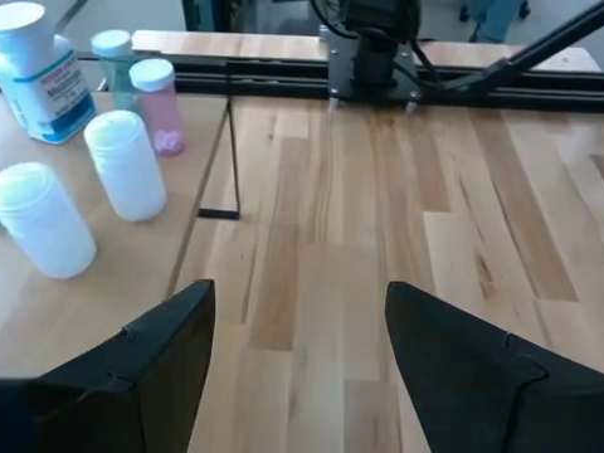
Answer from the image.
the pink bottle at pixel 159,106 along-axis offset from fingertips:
176 mm.
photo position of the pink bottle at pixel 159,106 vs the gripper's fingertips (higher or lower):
Higher.
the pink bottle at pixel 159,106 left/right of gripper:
Left.
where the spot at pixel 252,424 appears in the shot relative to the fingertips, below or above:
Below.
